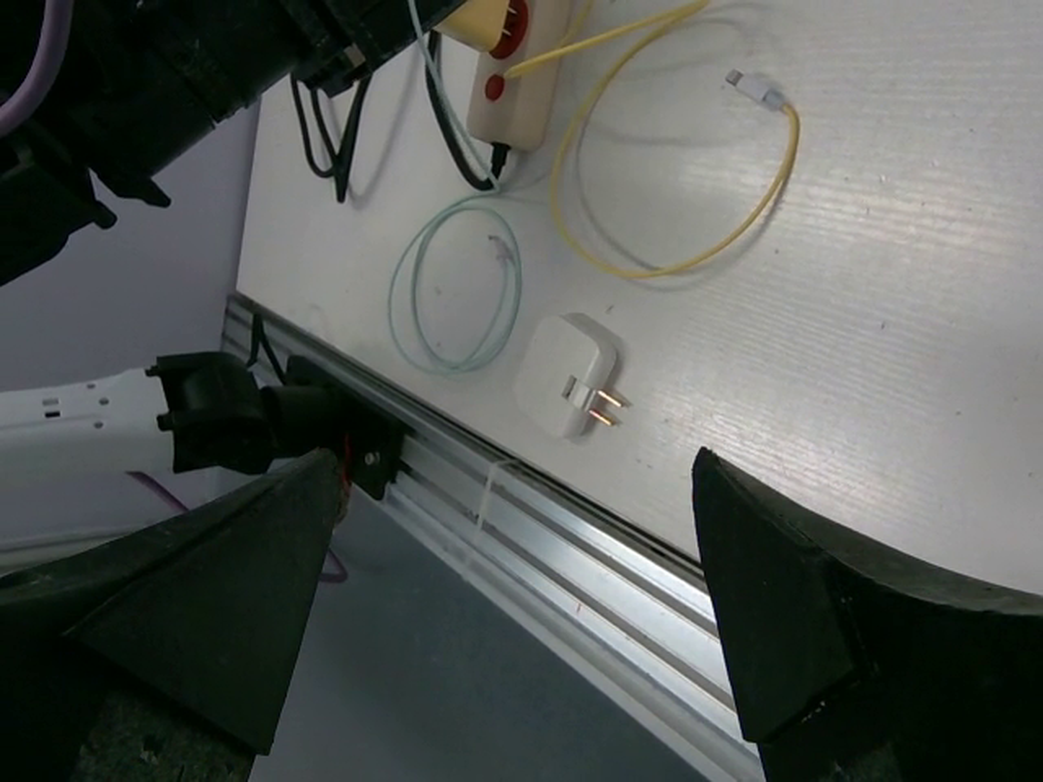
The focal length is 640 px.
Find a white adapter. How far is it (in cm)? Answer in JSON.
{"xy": [571, 359], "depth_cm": 37.1}
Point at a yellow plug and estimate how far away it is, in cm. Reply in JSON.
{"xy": [476, 23], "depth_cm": 35.7}
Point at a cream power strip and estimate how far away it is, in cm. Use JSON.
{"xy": [509, 113], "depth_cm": 38.9}
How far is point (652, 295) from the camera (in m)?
0.35
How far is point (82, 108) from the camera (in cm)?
27.3
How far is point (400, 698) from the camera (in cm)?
51.3
